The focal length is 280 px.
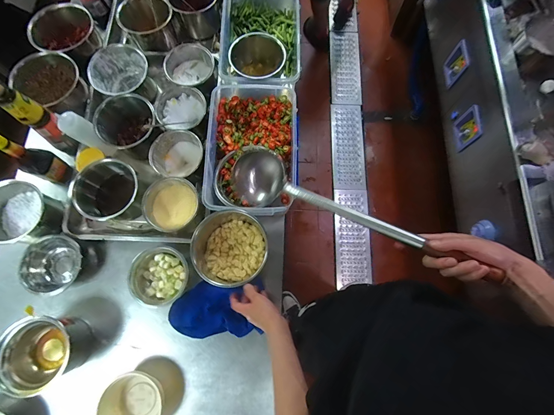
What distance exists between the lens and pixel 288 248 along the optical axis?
149.4 centimetres

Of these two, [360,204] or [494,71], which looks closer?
[494,71]

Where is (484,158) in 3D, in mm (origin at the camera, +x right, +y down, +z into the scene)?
(986, -234, 1342)

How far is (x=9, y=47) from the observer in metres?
1.53

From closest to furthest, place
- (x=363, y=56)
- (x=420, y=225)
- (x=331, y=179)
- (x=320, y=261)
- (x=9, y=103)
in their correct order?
(x=9, y=103) → (x=420, y=225) → (x=320, y=261) → (x=331, y=179) → (x=363, y=56)

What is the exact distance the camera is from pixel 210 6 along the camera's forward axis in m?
0.93

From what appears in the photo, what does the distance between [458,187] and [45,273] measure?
183.3 centimetres

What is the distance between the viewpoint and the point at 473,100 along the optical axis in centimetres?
121.0

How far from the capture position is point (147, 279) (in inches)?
29.27

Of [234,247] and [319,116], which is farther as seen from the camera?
[319,116]

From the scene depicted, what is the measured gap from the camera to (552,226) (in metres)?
0.87

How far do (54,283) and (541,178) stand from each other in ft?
4.75

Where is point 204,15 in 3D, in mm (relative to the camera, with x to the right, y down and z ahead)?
(-241, -640, 941)

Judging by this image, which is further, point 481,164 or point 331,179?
point 331,179

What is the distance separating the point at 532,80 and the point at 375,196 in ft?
2.87

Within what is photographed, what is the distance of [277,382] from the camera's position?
0.46 meters

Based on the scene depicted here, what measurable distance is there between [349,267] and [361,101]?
1065 mm

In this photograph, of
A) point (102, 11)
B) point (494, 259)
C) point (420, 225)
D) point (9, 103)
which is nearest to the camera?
point (494, 259)

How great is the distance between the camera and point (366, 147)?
1776 mm

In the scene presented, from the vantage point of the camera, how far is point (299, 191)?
60.4 centimetres

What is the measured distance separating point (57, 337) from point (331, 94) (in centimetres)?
181.6

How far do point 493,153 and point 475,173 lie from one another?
166 millimetres

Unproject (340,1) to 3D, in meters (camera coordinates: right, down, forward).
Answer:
(0.436, -1.430, 1.958)
